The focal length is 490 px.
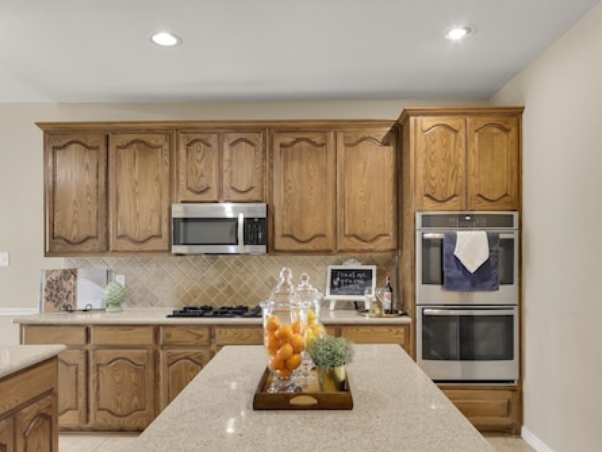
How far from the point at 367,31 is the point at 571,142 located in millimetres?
1361

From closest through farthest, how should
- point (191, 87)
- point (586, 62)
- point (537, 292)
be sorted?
point (586, 62)
point (537, 292)
point (191, 87)

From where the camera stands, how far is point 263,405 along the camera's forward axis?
58.0 inches

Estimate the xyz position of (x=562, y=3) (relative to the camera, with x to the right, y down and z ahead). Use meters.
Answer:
(1.37, -1.16, 2.65)

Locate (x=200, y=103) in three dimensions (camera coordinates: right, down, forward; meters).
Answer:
(-0.86, -1.05, 4.35)

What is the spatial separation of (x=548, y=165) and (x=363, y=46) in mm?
1413

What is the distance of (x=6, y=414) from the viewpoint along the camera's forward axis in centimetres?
209

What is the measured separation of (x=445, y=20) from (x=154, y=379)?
3088 mm

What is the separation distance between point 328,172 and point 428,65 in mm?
1068

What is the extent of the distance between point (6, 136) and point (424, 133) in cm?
352

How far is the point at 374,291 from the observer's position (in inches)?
156

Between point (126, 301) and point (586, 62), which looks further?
point (126, 301)

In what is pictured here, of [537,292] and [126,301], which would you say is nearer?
[537,292]

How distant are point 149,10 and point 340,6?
1.02 m

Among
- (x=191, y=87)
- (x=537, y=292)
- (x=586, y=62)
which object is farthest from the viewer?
(x=191, y=87)

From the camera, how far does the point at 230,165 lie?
4021 millimetres

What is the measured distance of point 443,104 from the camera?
14.2 ft

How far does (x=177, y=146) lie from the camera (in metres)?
4.03

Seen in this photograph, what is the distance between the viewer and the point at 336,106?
4312mm

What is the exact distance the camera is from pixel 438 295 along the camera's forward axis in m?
3.53

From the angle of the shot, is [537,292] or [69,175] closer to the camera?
[537,292]

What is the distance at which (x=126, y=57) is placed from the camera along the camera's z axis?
3374 mm

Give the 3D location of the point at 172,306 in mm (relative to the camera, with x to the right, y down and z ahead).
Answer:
(-1108, 699, 4251)
